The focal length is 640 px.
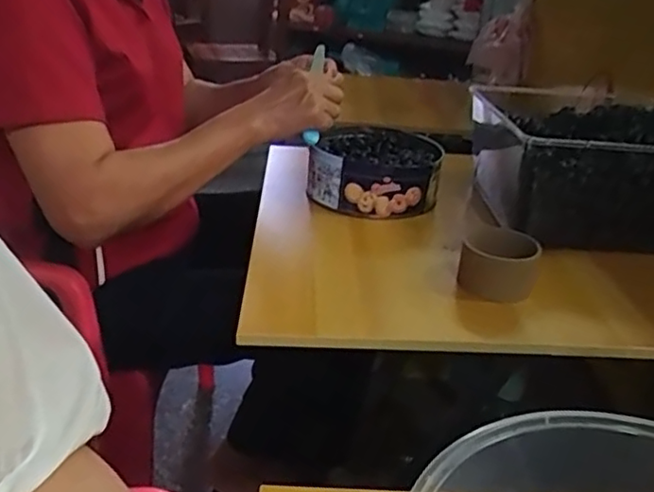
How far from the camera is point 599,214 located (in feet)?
2.595

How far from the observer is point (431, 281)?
72.6 centimetres

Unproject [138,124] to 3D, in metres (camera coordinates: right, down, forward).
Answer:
(-0.262, -0.169, 0.884)

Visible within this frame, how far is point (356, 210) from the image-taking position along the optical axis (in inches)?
34.67

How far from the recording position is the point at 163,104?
930 mm

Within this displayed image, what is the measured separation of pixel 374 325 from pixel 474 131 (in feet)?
3.838

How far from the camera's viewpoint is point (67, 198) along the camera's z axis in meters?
0.696

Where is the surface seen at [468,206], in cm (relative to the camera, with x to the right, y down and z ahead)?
(21.3, -5.9, 95.8)

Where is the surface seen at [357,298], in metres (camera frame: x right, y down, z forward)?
(0.033, 0.056, 0.684)

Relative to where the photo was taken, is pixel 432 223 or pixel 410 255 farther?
pixel 432 223

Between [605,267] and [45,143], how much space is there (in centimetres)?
67.5

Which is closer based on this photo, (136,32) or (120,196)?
(120,196)

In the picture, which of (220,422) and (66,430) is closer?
(66,430)

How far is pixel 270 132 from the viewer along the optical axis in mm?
791

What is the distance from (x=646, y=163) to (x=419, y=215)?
306mm

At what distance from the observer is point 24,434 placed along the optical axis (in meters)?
0.293

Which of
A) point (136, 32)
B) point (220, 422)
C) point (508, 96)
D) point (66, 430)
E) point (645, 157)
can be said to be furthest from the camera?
point (220, 422)

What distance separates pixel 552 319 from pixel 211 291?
49.9 cm

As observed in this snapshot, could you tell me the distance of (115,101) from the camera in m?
0.845

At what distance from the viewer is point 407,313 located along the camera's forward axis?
25.47 inches

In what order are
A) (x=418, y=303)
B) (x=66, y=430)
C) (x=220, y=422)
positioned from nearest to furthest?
(x=66, y=430) → (x=418, y=303) → (x=220, y=422)

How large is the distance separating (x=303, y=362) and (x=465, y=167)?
0.511m

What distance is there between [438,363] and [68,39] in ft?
3.381
